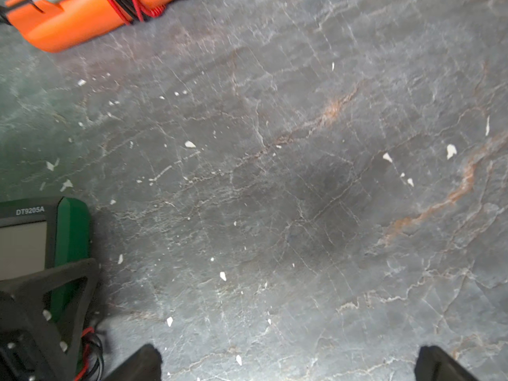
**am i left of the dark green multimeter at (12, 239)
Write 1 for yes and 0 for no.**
0

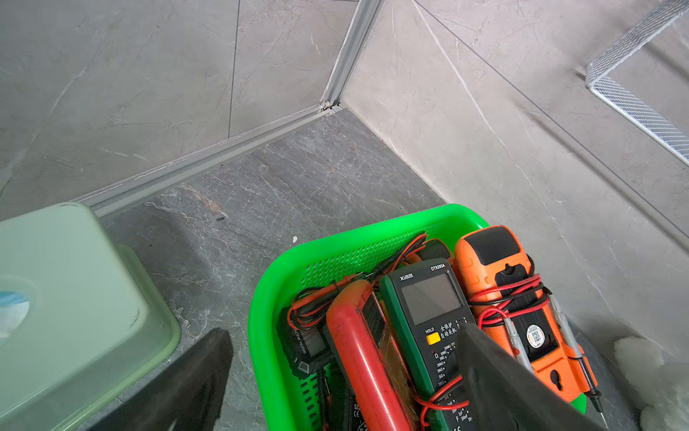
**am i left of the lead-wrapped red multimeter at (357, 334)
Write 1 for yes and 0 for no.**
1

